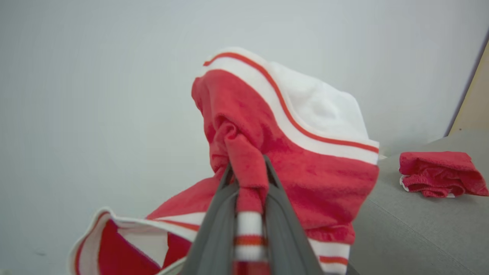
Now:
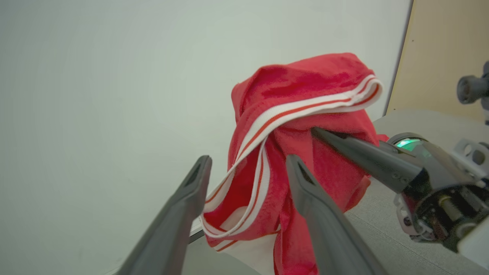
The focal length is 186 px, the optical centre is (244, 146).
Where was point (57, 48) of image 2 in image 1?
[146, 28]
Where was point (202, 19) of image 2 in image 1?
[278, 11]
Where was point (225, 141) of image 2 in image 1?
hidden
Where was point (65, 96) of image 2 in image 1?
[147, 75]
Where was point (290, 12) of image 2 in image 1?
[367, 9]
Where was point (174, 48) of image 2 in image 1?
[247, 38]
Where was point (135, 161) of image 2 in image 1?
[194, 144]
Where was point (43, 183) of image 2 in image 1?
[115, 152]
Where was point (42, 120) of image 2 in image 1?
[124, 95]
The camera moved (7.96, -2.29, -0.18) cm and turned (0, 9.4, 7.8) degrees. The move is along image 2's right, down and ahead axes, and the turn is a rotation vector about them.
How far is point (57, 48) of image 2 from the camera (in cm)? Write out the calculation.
Match in image 1: (146, 28)
Lens distortion: too large to triangulate
Estimated depth ≈ 37.8 cm
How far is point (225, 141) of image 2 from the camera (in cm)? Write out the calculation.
Match in image 1: hidden, so can't triangulate
Estimated depth ≈ 71.9 cm
